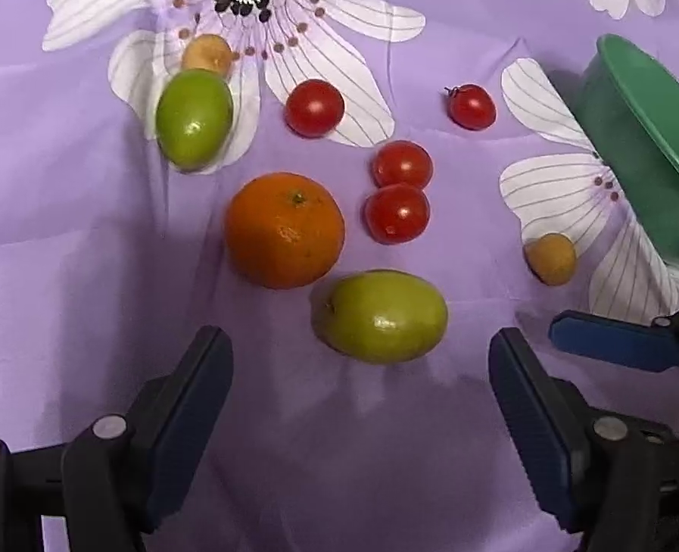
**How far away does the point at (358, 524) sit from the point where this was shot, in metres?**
0.132 m

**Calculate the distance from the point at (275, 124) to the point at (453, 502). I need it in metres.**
0.184 m

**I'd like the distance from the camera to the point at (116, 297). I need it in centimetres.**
12.1 cm

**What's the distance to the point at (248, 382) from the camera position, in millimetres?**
154 mm

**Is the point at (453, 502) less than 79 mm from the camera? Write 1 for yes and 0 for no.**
0

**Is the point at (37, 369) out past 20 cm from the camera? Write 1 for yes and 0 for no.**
0

